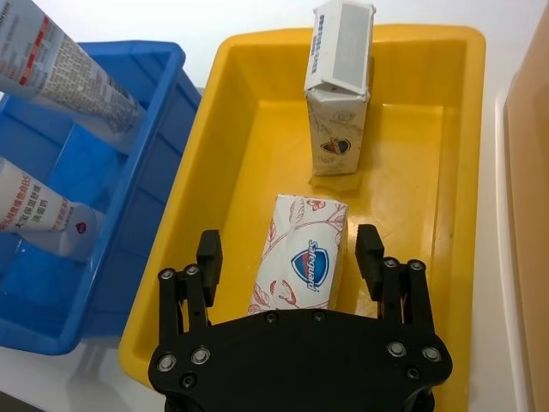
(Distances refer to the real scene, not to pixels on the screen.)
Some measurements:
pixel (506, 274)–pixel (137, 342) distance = 0.235 meters
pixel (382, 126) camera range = 0.273 meters
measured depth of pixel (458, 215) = 0.173 meters
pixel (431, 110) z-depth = 0.263 meters
